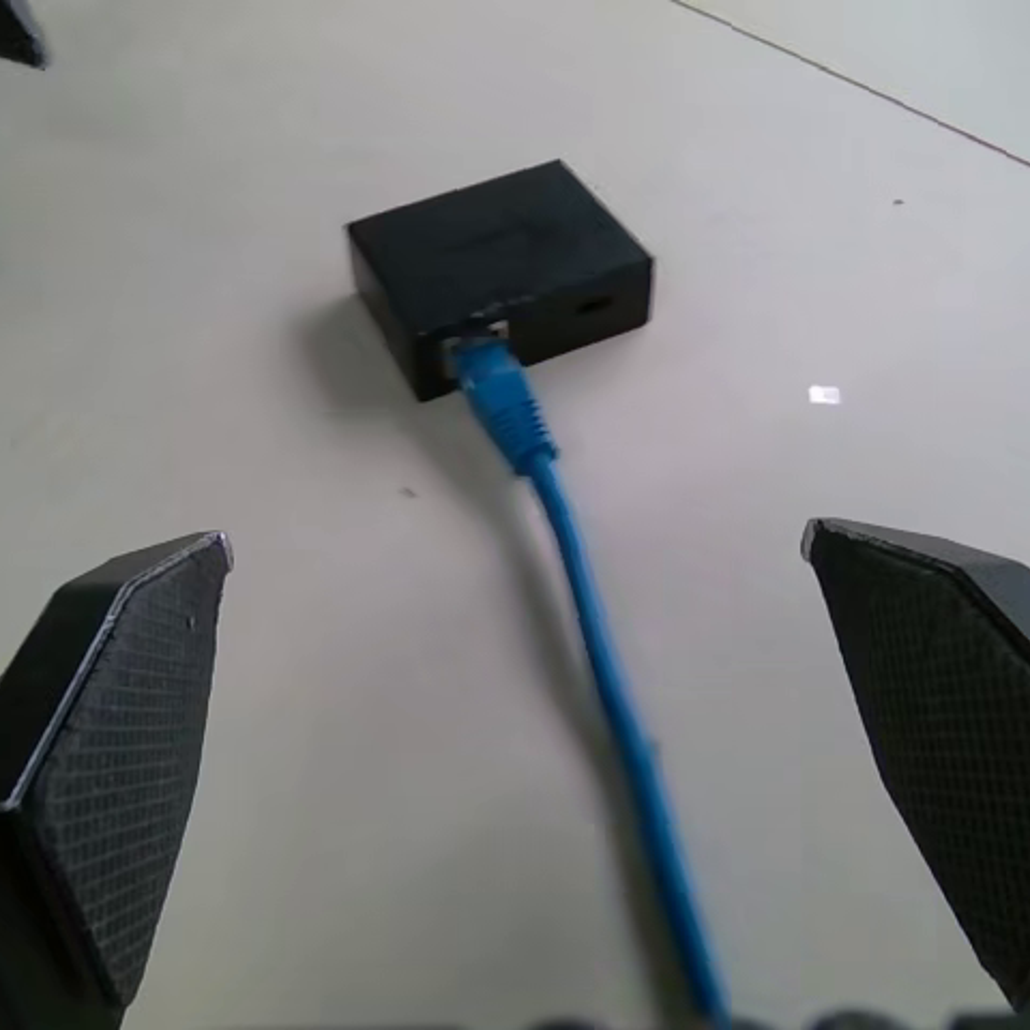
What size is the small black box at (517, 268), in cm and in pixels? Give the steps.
Real size ≈ 5.9 cm
Endpoints: (374, 317), (626, 231)
Apparent size = sqrt((626 - 374)^2 + (317 - 231)^2) = 266 px
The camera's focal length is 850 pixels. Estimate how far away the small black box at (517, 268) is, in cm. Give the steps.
Distance from the camera = focal length * real size / apparent size = 850 * 5.9 / 266 = 18.9 cm
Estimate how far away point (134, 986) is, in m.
0.07
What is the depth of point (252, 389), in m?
0.18
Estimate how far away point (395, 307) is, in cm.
17.8
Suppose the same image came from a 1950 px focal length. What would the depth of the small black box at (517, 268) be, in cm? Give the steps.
Distance from the camera = focal length * real size / apparent size = 1950 * 5.9 / 266 = 43.3 cm
